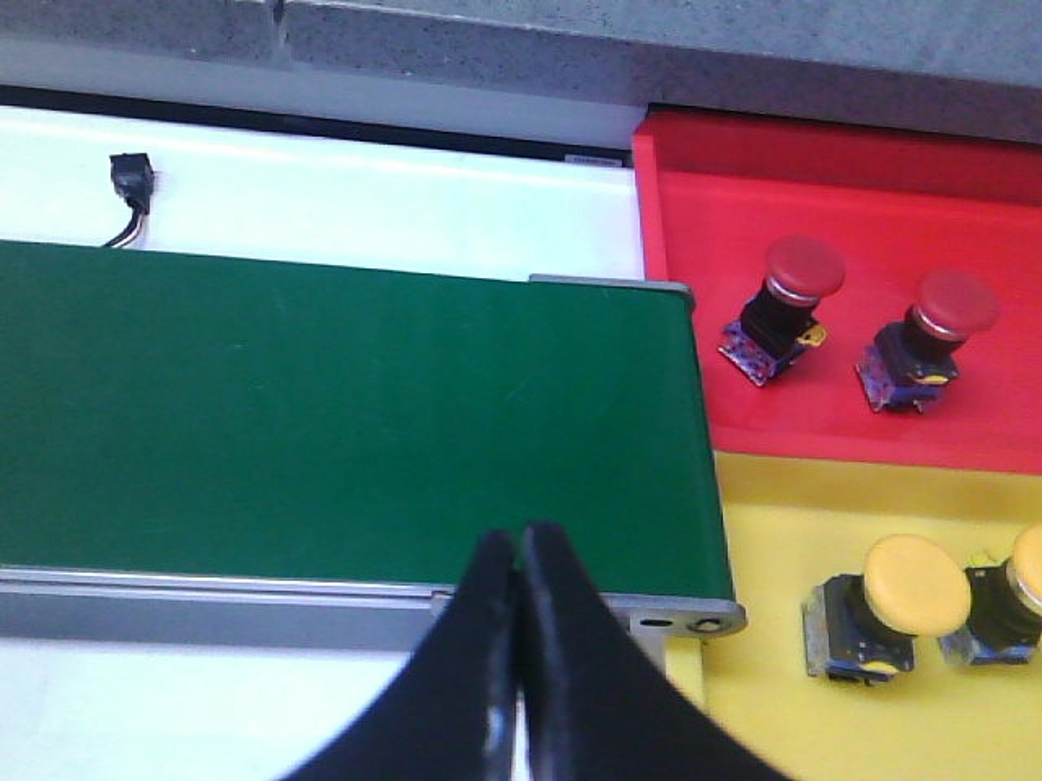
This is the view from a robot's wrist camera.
Pushing the red tray near x=909, y=204 to the yellow button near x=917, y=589 moves it, in depth from the camera, closer
The yellow button is the target; the vertical direction the red tray near x=909, y=204 needs to travel in the image is down.
In order to be centred horizontally, the yellow tray near x=805, y=519 would have to be shifted to the left.
The way the yellow tray near x=805, y=519 must go, vertically in the frame, to land at the red tray near x=909, y=204 is up.
